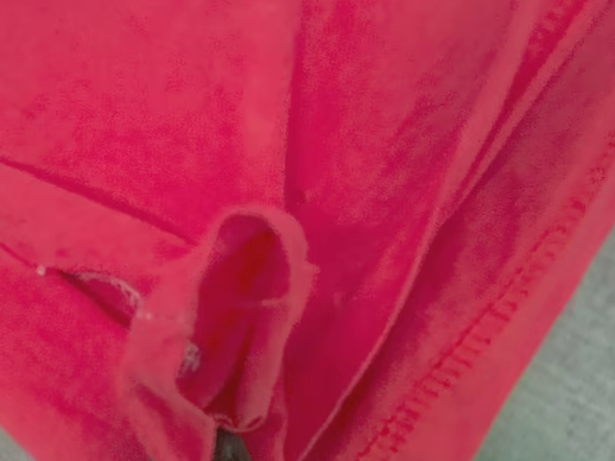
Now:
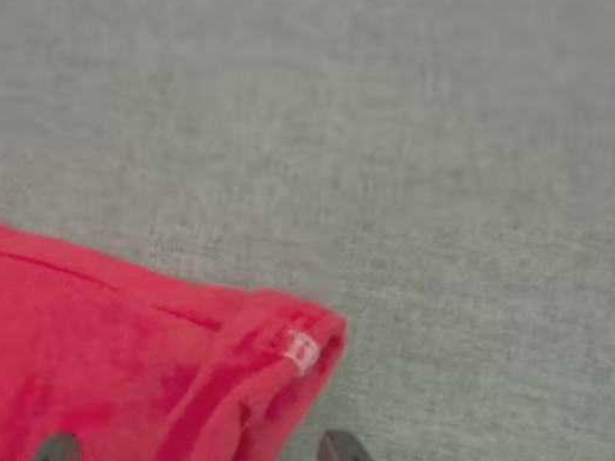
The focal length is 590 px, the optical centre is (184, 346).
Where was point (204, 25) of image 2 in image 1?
out of view
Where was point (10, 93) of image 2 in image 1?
out of view
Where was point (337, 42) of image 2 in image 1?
out of view
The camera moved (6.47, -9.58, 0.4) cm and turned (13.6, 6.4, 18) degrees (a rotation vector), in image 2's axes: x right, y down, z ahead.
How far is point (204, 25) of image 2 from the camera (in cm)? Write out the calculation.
Match in image 1: out of view, so can't triangulate
Estimated depth ≈ 17.0 cm
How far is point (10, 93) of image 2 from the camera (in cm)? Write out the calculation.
Match in image 1: out of view, so can't triangulate
Estimated depth ≈ 16.6 cm
